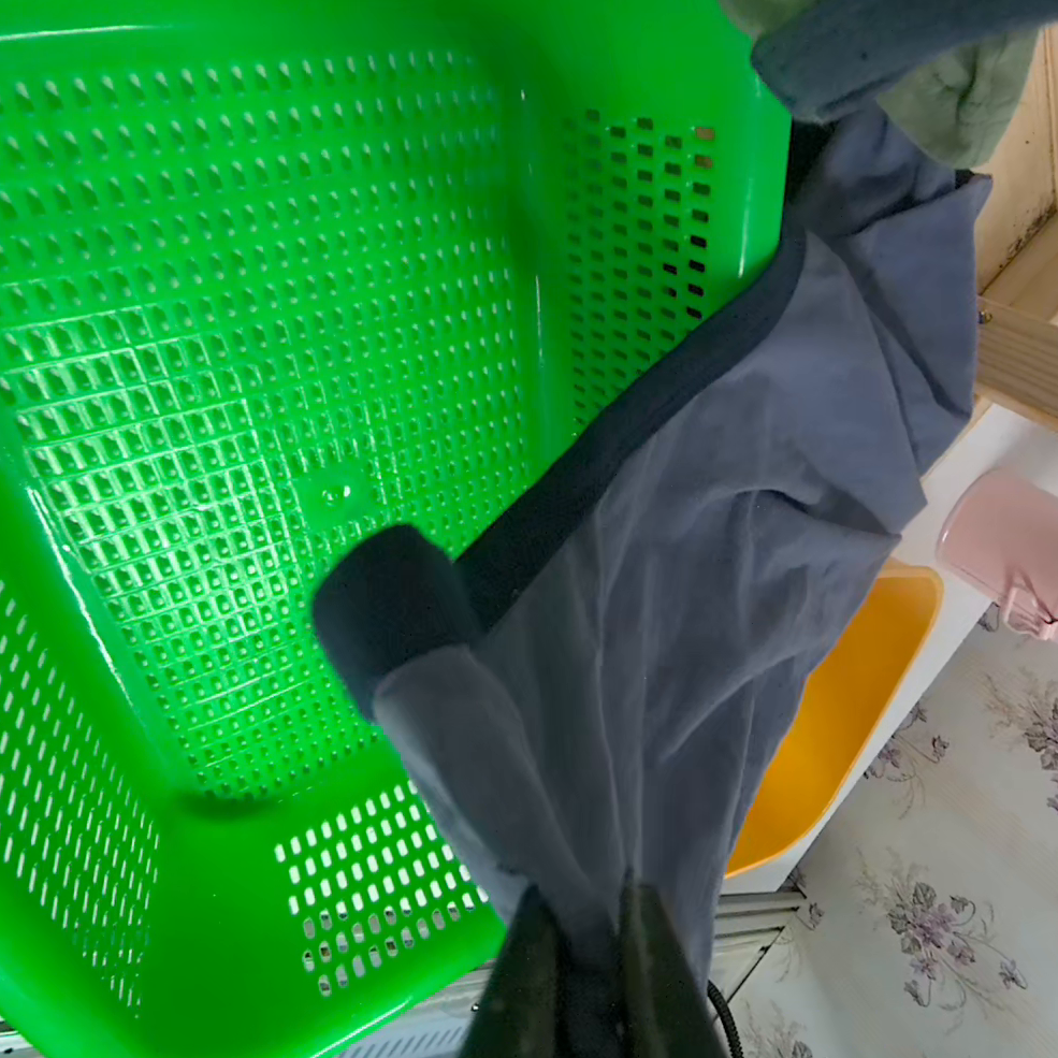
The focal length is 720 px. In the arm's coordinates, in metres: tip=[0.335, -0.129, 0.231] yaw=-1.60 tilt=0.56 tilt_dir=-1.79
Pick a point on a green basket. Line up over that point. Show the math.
Green basket: pixel (145, 231)
Where the gripper would land: (266, 362)
Gap right in the image ≈ -0.024 m
Gap up in the image ≈ 0.043 m
Image right, in the arm's axes = (cos(yaw), sin(yaw)) = (cos(-1.60), sin(-1.60)) = (-0.029, -1.000)
Image up, in the arm's axes = (-sin(yaw), cos(yaw)) = (1.000, -0.029)
Move = gap right × image right + gap up × image up = -0.024 × (-0.029, -1.000) + 0.043 × (1.000, -0.029) = (0.044, 0.023) m
New position = tip + move = (0.335, -0.129) + (0.044, 0.023) = (0.379, -0.106) m
Length of the move = √(0.044² + 0.023²) = 0.050 m
Lined up to begin with (within 0.02 m)? 0.050 ≥ 0.02, so no
